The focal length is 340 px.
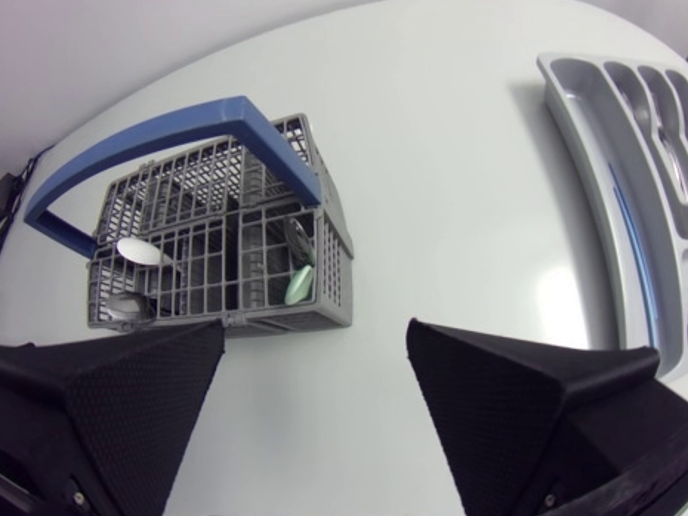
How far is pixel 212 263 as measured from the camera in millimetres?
218

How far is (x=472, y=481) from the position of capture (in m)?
0.067

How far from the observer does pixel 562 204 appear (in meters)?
0.288

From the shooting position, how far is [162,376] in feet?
0.196

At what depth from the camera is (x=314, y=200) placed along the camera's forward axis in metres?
0.207

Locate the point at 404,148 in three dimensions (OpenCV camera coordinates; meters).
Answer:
(0.067, -0.117, 0.347)

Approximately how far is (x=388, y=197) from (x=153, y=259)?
0.226 metres

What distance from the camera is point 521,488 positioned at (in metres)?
0.049

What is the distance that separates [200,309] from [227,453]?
0.183 meters

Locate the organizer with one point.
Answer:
(607, 141)

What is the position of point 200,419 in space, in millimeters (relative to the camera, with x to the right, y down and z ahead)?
(-147, 173, 303)

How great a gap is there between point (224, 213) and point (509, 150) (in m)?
0.292

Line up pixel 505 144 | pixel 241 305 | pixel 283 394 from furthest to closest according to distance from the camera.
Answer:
pixel 505 144
pixel 283 394
pixel 241 305

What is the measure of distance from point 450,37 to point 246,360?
488mm

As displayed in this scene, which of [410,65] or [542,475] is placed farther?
[410,65]

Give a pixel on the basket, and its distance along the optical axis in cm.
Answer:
(215, 238), 22.5 cm

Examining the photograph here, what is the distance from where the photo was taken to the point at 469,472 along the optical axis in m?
0.069

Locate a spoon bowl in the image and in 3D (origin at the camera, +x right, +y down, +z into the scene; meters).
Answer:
(135, 252), at (-0.147, -0.003, 0.205)

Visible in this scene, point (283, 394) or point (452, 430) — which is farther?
point (283, 394)

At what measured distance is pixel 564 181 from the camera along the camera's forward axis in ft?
0.965
